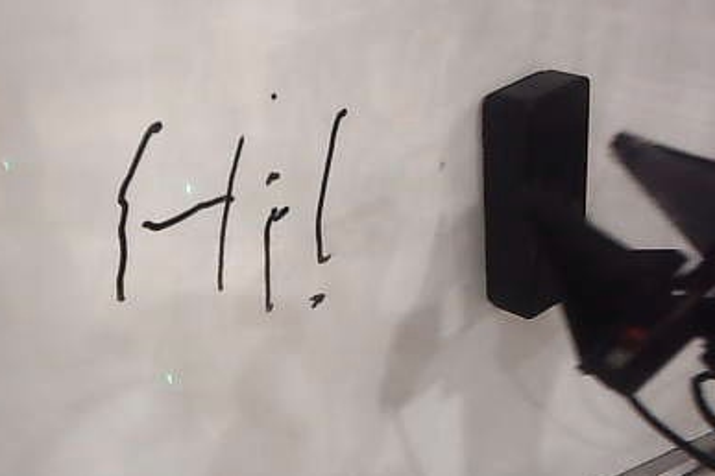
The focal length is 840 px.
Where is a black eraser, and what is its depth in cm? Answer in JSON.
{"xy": [531, 119], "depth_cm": 40.1}
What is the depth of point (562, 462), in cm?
57.2
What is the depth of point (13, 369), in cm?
32.7
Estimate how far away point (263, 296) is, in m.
0.381
